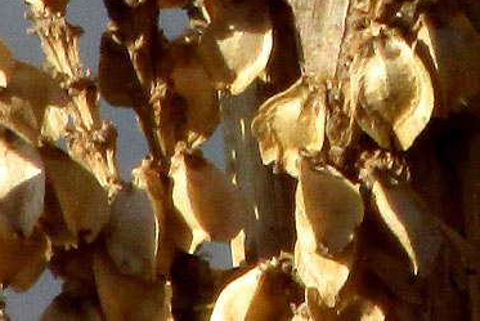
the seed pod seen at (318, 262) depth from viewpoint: 5in
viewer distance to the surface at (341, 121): 5in
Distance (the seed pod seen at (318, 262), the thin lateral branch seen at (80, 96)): 1in
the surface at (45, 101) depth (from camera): 5in
